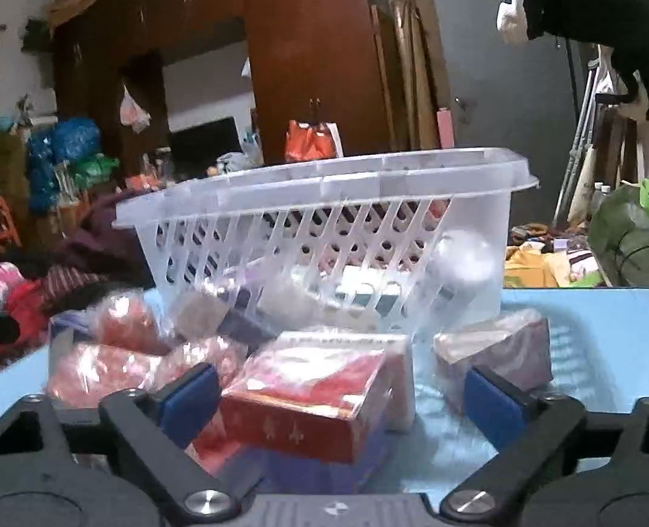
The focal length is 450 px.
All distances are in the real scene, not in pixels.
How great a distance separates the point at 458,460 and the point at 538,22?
118.0cm

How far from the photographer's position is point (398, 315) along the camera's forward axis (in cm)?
27.0

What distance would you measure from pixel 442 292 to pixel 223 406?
14.8 cm

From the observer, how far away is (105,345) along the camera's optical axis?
9.18 inches

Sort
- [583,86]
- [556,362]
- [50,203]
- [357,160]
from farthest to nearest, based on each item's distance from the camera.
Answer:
1. [50,203]
2. [583,86]
3. [357,160]
4. [556,362]

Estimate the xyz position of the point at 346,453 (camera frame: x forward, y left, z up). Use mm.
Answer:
(153, -7, -69)

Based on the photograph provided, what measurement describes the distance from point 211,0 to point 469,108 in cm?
173.5

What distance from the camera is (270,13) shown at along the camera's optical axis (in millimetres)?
2339

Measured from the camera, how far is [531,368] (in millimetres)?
230

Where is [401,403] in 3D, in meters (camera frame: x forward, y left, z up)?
(0.209, -0.037, -0.068)

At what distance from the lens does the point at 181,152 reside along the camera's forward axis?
3.106 m

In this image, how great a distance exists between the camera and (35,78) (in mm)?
3102

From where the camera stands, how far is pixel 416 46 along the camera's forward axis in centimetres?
247.9

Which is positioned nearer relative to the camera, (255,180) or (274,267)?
(274,267)

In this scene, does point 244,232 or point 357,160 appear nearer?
point 244,232

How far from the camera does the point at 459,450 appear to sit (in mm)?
203

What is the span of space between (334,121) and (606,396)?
93.14 inches

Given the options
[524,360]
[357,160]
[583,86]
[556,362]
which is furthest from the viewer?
[583,86]

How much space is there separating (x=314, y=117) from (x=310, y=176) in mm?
2142

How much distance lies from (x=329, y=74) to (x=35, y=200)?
92.76 inches

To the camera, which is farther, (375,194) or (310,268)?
(310,268)

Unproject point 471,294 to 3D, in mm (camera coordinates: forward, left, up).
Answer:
(260, -88, -18)

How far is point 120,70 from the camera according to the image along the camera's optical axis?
2.854 meters
